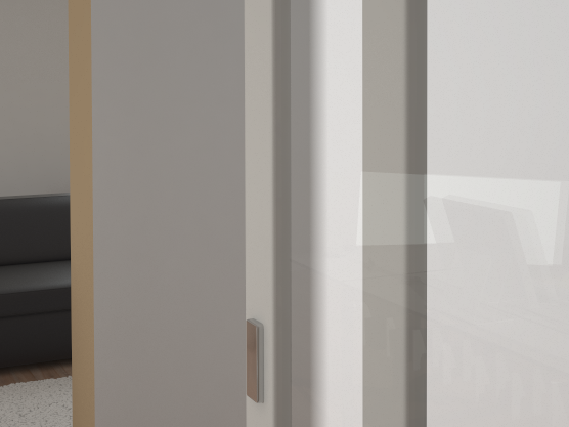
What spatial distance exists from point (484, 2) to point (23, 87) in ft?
18.0

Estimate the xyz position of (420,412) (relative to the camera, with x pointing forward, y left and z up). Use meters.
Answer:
(1.41, -0.20, -0.29)

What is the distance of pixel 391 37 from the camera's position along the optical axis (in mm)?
1387

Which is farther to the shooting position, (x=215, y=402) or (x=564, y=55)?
(x=215, y=402)

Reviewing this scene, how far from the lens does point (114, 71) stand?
245cm

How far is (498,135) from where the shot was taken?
1.20 m

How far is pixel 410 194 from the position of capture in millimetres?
1381

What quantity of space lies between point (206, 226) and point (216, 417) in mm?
568

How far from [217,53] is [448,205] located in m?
1.43

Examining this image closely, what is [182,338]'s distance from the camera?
267 centimetres

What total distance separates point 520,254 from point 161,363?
1.64m

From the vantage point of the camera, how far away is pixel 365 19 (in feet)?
4.73

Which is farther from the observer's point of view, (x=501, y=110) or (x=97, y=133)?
(x=97, y=133)

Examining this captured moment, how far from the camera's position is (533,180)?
45.4 inches

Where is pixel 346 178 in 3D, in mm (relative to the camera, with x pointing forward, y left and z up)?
(1537, -103, 60)

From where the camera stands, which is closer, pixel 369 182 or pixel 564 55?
pixel 564 55

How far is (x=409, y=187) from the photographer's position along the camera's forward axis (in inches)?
54.4

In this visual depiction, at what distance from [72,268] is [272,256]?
114cm

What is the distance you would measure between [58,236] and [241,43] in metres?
3.17

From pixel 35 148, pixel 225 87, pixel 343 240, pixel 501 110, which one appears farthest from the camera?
pixel 35 148

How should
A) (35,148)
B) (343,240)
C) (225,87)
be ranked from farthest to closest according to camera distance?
(35,148) > (225,87) > (343,240)

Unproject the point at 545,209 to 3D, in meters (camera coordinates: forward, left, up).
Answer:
(1.14, -0.32, 0.01)

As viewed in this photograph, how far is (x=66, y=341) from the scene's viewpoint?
496cm
